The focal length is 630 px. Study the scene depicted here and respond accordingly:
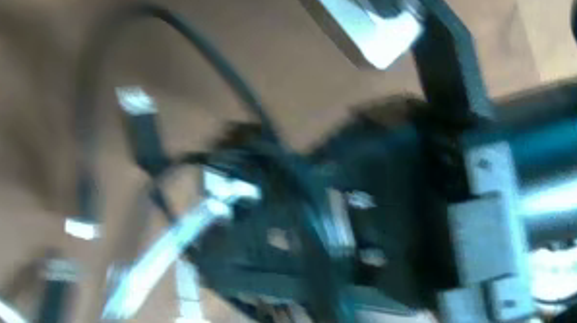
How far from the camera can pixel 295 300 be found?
20.4cm

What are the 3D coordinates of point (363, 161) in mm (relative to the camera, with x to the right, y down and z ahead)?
(23, 0, 200)

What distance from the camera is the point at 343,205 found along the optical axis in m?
0.208

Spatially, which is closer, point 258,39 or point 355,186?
point 355,186

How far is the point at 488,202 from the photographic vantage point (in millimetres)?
182

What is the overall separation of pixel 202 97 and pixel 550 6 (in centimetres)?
60.0

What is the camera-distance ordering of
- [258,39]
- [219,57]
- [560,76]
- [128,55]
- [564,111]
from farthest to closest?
[560,76], [258,39], [219,57], [128,55], [564,111]

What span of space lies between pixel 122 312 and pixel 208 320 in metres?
0.058

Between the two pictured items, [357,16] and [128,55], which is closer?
[357,16]

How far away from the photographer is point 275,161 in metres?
0.204

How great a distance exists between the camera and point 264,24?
1.386 feet

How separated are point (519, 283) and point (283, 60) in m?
0.276

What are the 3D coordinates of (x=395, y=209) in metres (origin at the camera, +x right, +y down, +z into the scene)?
(0.034, 0.016, 0.202)

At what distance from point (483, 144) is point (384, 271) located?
5.4cm

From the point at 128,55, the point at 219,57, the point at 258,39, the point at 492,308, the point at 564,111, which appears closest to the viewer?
the point at 492,308

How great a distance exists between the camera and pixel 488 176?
7.12 inches

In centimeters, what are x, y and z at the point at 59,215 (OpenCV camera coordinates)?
(-10.6, 2.5, 28.5)

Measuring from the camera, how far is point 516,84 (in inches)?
30.61

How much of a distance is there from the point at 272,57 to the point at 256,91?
0.032m

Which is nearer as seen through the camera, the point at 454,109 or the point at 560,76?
the point at 454,109

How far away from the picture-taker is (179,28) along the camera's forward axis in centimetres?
36.2

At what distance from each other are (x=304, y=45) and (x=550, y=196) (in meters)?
0.276

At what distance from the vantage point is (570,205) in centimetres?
20.7
